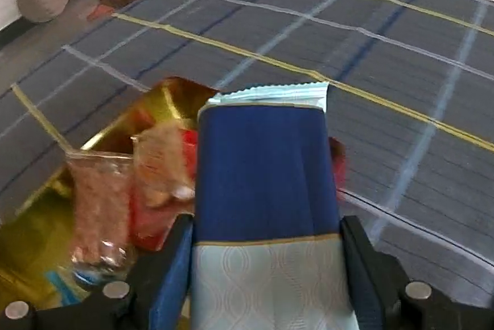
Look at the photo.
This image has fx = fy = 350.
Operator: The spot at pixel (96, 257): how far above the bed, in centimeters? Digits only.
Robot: 3.3
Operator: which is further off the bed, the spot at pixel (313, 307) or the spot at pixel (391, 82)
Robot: spot at pixel (313, 307)
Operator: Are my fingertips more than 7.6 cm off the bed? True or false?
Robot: true
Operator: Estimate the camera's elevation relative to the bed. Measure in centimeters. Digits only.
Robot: 21.8
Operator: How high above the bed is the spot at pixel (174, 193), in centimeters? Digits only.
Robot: 3.3
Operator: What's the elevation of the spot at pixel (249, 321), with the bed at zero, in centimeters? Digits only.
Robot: 11.6
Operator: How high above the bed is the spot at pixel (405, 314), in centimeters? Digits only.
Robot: 13.3
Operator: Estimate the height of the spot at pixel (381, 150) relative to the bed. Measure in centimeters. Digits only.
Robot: 0.0
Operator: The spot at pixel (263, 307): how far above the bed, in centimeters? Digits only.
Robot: 11.6
